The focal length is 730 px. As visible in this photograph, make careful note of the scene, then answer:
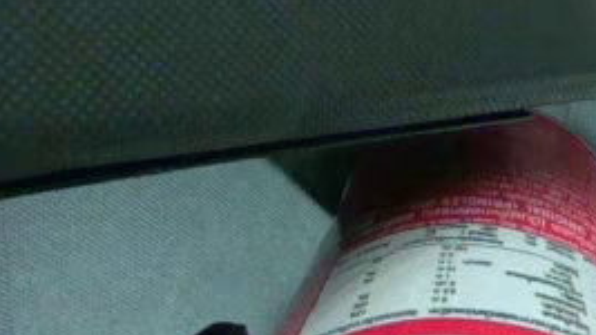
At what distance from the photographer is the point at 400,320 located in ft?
0.252

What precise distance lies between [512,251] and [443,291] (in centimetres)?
1.2

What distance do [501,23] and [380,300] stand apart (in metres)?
0.039

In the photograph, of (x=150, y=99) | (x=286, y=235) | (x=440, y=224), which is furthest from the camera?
(x=286, y=235)

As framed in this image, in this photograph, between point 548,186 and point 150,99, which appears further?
point 548,186

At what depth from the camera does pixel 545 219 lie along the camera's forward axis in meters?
0.095

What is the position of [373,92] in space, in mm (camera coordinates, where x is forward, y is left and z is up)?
(83, -9, 9)

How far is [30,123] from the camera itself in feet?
0.227

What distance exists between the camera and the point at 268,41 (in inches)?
3.07

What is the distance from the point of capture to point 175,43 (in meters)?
0.074

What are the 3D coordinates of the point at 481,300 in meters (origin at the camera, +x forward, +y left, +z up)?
(0.077, -0.020, -0.014)

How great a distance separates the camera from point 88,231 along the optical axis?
15.8cm

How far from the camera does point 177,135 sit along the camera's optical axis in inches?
2.92

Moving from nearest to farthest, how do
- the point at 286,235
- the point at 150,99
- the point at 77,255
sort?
the point at 150,99 → the point at 77,255 → the point at 286,235

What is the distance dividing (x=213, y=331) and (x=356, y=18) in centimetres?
4.3

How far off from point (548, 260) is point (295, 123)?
0.114 ft

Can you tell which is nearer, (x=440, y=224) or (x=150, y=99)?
(x=150, y=99)

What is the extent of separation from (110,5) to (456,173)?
0.058 meters

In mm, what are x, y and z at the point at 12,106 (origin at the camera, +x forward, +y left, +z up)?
(69, 24, 5)

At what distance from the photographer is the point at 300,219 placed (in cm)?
18.2

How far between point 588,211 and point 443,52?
0.119ft

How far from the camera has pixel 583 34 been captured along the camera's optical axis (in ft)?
0.322

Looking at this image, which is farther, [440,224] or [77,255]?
[77,255]
